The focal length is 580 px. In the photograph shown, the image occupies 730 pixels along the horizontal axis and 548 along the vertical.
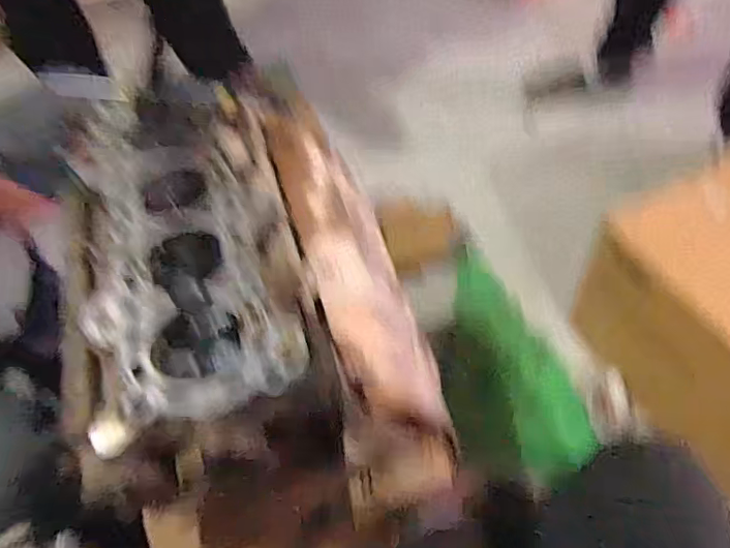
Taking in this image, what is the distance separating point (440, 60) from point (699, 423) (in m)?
1.159

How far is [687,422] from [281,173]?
0.766 meters

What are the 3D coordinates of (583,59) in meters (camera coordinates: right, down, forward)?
(0.540, -0.530, 1.423)

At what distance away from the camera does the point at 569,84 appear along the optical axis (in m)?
1.438

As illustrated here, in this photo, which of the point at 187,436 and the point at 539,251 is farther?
the point at 539,251

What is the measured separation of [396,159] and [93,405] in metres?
1.301

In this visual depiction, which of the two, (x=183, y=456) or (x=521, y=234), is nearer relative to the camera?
(x=183, y=456)

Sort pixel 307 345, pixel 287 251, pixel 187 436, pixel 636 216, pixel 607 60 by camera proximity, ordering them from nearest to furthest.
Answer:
pixel 187 436, pixel 307 345, pixel 287 251, pixel 636 216, pixel 607 60

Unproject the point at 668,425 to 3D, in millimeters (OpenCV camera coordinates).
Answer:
(491, 245, 931)

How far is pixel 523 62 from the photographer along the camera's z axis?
1516mm

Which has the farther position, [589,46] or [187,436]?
[589,46]

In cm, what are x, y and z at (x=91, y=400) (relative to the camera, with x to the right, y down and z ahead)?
(-19.5, 9.0, 41.2)

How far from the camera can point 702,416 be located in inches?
34.86

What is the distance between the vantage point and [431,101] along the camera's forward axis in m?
1.579

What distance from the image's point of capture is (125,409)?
15.30 inches

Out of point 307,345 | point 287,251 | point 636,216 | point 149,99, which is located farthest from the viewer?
point 636,216

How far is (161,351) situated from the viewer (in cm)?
41.9

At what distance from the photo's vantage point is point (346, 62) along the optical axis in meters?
2.368

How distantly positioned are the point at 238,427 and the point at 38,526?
0.222 metres

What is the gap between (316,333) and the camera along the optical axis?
17.23 inches

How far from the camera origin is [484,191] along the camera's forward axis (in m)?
1.447

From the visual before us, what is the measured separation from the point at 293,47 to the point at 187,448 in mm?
2278

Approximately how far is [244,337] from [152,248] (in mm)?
117
